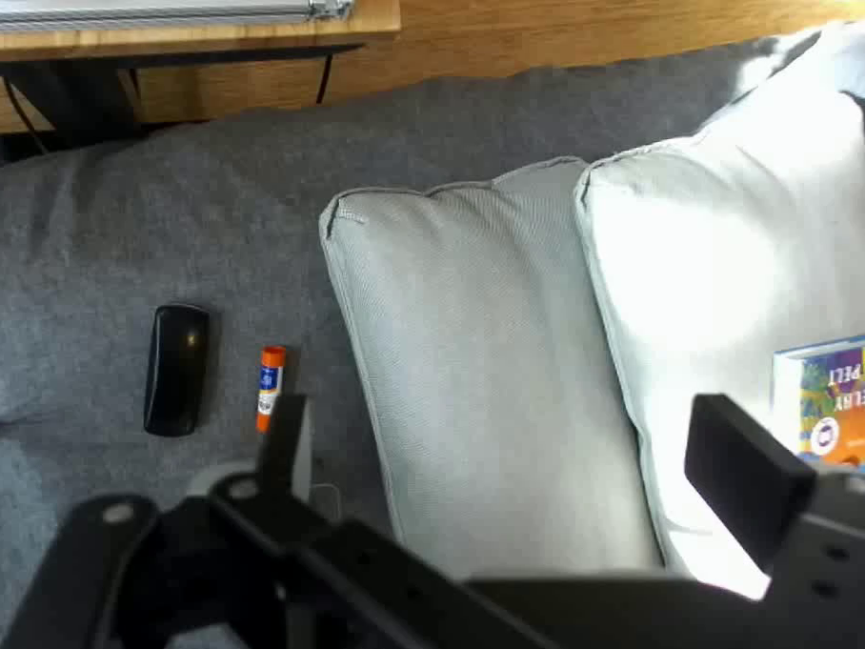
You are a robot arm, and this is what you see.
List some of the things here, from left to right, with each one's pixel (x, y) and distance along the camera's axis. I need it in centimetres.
orange glue stick: [273, 358], 80.7 cm
light gray pillow: [506, 443], 71.0 cm

